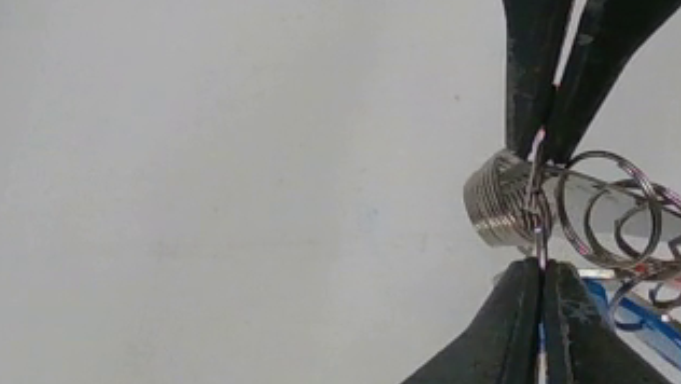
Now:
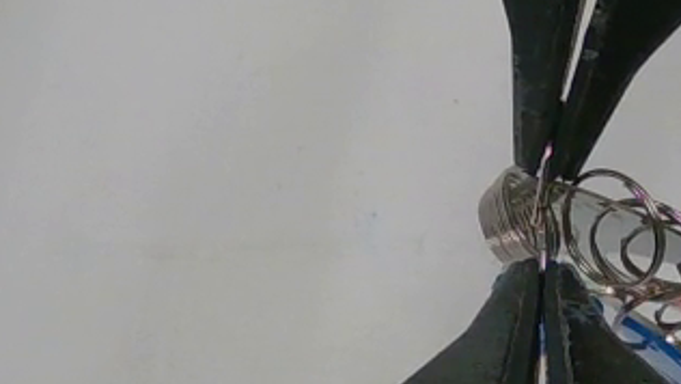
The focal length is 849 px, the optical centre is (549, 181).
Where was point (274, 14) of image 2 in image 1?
[274, 10]
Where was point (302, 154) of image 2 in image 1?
[302, 150]
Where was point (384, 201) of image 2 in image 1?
[385, 198]
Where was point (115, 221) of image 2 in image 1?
[114, 218]
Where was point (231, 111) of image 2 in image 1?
[231, 107]
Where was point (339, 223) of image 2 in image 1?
[339, 220]
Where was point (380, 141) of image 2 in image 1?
[380, 137]
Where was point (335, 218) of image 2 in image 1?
[335, 215]
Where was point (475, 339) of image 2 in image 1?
on the gripper
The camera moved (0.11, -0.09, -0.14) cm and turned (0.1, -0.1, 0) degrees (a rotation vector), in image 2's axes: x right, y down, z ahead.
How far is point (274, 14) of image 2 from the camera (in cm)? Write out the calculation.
Same point in image 1: (274, 10)
Lens distortion: small
Without the rotation = (274, 10) rotated by (-0.1, 0.1, 0) degrees = (276, 12)
Parallax in x = 276 − 274 = 2 px, too small to triangulate
Estimated depth ≈ 54.1 cm
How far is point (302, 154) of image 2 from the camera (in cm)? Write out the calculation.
Same point in image 1: (302, 150)
Lens distortion: small
Without the rotation = (302, 150) rotated by (-0.1, 0.1, 0) degrees = (304, 151)
Parallax in y = 151 − 154 = -3 px, too small to triangulate
Estimated depth ≈ 49.1 cm
